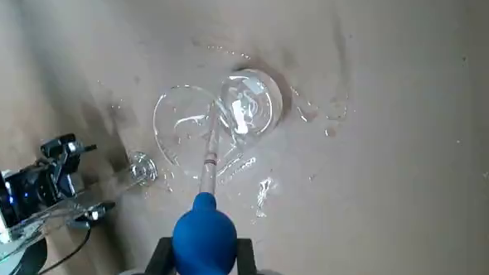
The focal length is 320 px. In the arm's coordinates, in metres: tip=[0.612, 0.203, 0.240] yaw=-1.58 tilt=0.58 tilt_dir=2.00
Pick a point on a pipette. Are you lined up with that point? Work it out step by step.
Pipette: pixel (203, 238)
Where the gripper would land: (207, 252)
Gap right in the image ≈ 0.008 m
Gap up in the image ≈ 0.019 m
Image right, in the arm's axes = (cos(yaw), sin(yaw)) = (cos(-1.58), sin(-1.58)) = (-0.009, -1.000)
Image up, in the arm's axes = (-sin(yaw), cos(yaw)) = (1.000, -0.009)
Move = gap right · image right + gap up · image up = 0.008 · (-0.009, -1.000) + 0.019 · (1.000, -0.009) = (0.019, -0.008) m
New position = tip + move = (0.612, 0.203) + (0.019, -0.008) = (0.631, 0.195) m
Length of the move = √(0.019² + (-0.008)²) = 0.021 m
Lined up (within 0.02 m)? 0.021 ≥ 0.02, so no
